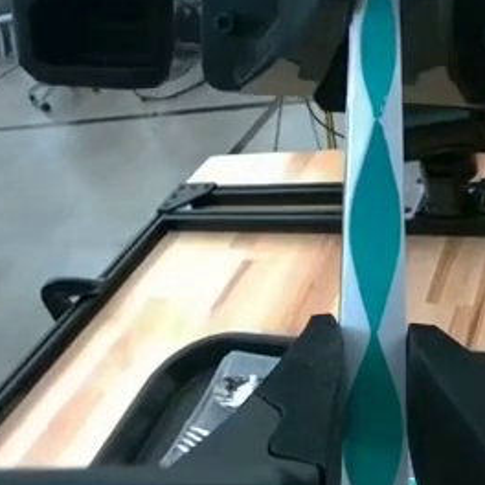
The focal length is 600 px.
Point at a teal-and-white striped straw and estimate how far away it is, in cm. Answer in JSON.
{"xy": [372, 180], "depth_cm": 10.5}
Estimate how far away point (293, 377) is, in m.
0.080
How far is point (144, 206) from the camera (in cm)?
274.5
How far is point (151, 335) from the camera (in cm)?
59.2
